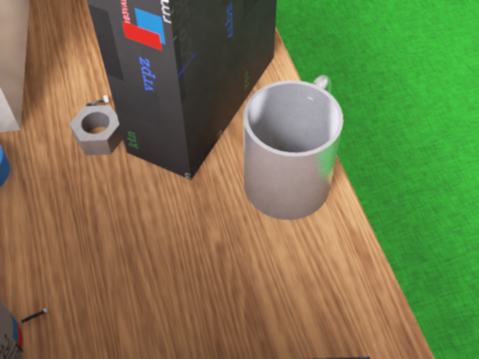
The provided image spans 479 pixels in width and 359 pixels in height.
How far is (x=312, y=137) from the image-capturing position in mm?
506

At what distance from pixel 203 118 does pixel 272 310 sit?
0.157 meters

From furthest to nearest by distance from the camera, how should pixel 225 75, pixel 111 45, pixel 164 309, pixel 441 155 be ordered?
1. pixel 441 155
2. pixel 225 75
3. pixel 164 309
4. pixel 111 45

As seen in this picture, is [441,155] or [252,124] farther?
[441,155]

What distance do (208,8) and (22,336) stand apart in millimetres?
261

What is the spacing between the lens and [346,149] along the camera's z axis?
1591 mm

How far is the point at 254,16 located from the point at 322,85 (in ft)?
0.279

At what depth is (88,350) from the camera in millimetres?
435

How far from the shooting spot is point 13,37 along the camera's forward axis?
22.23 inches

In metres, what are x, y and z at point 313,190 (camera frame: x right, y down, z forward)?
(0.056, 0.008, 0.467)

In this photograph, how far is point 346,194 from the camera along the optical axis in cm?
50.8

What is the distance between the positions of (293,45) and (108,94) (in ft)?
4.277

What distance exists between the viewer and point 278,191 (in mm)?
463

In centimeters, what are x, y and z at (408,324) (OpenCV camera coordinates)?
(12.1, 10.4, 44.4)

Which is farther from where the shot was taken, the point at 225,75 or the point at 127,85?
the point at 225,75

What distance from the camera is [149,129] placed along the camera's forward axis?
1.595ft

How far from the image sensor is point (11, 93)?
0.536 m
